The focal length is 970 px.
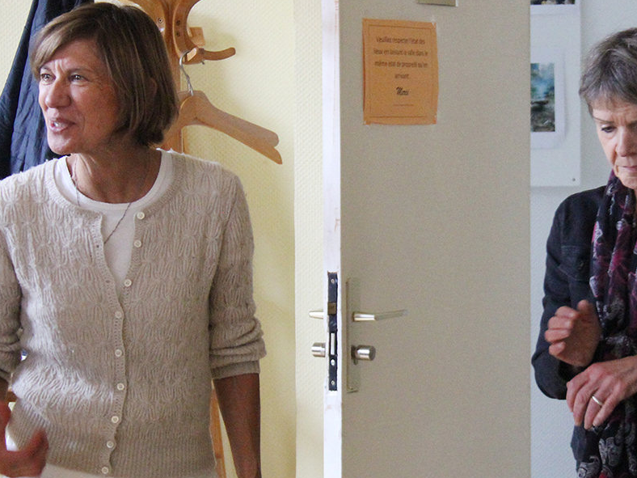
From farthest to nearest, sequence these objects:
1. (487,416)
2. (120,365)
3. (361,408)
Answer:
(487,416), (361,408), (120,365)

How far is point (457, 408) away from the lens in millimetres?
2101

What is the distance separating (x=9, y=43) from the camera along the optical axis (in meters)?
3.11

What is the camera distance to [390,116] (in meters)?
1.91

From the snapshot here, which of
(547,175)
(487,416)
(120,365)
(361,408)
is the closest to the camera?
(120,365)

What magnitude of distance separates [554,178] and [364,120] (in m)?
1.47

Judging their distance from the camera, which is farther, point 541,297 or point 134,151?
point 541,297

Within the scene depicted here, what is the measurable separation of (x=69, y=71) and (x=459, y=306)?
947 millimetres

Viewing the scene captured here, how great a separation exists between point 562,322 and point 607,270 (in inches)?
6.1

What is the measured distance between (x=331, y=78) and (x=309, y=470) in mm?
1353

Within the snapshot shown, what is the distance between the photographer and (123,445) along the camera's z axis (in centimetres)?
154

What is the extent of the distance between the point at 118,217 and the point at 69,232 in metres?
0.08

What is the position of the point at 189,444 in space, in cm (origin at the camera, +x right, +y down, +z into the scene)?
(-20, 33, 159)

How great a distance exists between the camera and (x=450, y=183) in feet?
6.80

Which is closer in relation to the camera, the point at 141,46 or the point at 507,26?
the point at 141,46

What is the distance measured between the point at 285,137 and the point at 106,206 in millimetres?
1433

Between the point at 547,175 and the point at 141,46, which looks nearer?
the point at 141,46

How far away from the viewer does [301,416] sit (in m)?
2.75

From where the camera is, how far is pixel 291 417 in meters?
3.03

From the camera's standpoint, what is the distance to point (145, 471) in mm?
1545

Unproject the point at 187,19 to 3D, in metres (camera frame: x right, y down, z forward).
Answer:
(-0.37, -0.64, 2.93)

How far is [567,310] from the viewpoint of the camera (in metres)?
1.72

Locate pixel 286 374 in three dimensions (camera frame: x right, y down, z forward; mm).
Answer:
(-95, 418, 3024)
